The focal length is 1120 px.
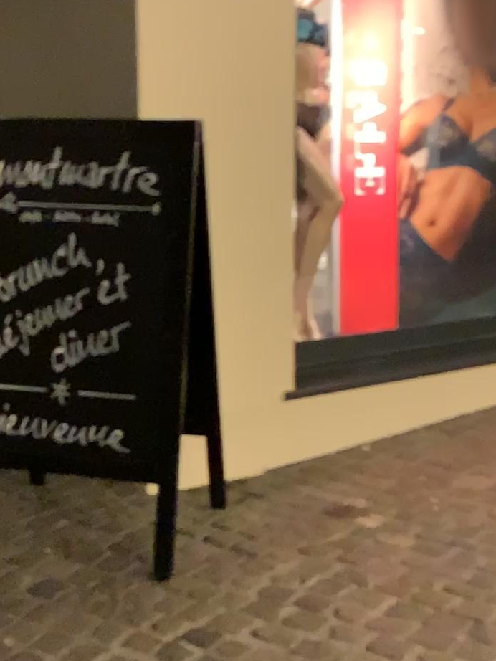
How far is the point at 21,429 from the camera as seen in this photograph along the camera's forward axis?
10.3 feet

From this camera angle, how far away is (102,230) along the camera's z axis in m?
3.07

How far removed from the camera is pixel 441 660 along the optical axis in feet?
8.57

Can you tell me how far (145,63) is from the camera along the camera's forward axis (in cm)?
350

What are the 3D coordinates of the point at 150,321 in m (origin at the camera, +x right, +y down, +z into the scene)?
(-0.26, -0.02, 3.03)

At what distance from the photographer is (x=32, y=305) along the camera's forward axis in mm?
3152

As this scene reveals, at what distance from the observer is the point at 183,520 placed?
3.52m

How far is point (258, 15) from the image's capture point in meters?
3.79

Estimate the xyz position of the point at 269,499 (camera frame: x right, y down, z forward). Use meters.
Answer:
(0.07, 0.56, 3.73)

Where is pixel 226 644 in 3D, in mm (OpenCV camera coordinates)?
(-53, 751, 2688)

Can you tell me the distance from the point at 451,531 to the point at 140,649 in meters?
1.18

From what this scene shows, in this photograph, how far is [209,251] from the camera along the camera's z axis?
12.3ft

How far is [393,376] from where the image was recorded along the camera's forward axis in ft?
14.7
